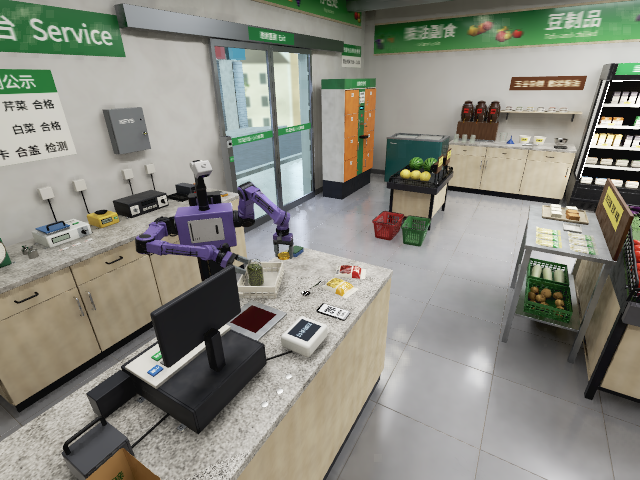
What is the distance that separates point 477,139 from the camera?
592.6 cm

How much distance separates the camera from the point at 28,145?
2440 mm

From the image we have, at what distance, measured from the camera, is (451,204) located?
5.500 metres

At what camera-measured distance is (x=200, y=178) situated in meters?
2.000

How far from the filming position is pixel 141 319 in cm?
268.3

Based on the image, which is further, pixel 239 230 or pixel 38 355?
pixel 239 230

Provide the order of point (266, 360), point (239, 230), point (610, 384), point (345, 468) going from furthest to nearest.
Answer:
point (239, 230) > point (610, 384) > point (345, 468) > point (266, 360)

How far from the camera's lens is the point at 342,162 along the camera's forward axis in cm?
554.7

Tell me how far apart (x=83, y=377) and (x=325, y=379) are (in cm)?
196.5

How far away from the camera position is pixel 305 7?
15.649ft

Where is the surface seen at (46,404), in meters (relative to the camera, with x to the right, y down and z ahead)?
(-1.748, 1.051, 2.186)

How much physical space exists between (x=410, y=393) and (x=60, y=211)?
294.4 cm

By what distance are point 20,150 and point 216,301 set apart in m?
2.327

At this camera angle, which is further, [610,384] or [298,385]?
[610,384]

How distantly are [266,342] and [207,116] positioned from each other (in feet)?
10.067

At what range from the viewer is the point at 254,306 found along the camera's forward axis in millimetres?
1650

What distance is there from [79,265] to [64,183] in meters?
0.896

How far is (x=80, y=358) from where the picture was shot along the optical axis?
2334mm

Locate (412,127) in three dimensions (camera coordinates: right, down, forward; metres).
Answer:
(1.795, -2.184, 6.638)

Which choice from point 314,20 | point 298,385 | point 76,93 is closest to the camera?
point 298,385

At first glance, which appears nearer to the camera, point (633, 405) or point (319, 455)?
point (319, 455)

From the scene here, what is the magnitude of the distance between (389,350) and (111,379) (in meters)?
1.902

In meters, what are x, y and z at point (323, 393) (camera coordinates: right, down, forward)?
(0.015, 0.642, 1.430)
